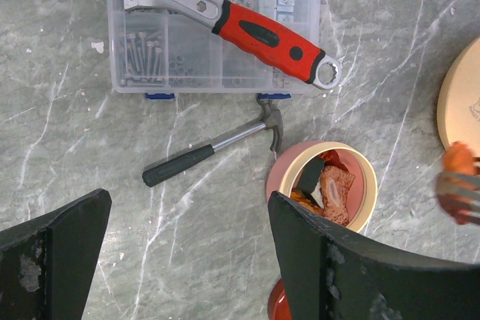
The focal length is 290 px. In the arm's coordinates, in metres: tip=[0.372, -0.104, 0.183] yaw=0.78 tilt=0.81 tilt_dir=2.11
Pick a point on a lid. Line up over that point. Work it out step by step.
Lid: pixel (461, 98)
Going straight down, the gripper lands at: (157, 161)
Error right in the image ≈ 0.403 m
Error up in the image ≈ 0.080 m
Image right, in the arm's axes = (cos(yaw), sin(yaw)) = (cos(0.78), sin(0.78)) = (0.711, 0.703)
Image up, in the arm's axes = (-sin(yaw), cos(yaw)) = (-0.703, 0.711)
Move = error right × image right + error up × image up = 0.403 × (0.711, 0.703) + 0.080 × (-0.703, 0.711) = (0.230, 0.340) m
Target = tip + move = (0.372, -0.104) + (0.230, 0.340) = (0.602, 0.236) m
Length of the move = √(0.230² + 0.340²) = 0.410 m
Lined up before moving (within 0.02 m)? 0.410 ≥ 0.02, so no
